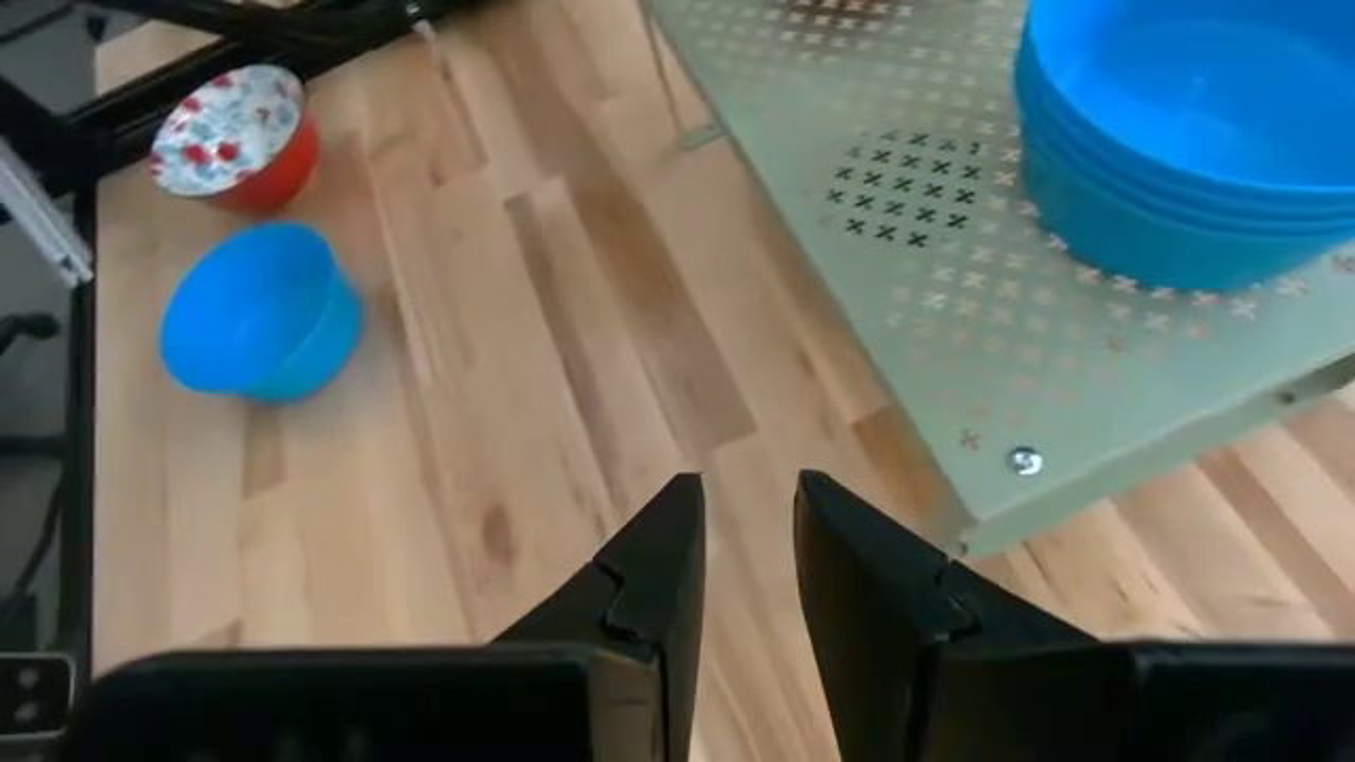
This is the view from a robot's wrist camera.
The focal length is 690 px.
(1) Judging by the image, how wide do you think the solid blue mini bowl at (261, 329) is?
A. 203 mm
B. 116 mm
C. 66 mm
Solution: B
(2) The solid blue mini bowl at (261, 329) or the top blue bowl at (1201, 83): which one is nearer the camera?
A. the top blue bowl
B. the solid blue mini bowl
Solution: A
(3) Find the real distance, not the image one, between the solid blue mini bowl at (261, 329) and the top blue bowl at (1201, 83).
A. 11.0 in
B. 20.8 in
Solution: B
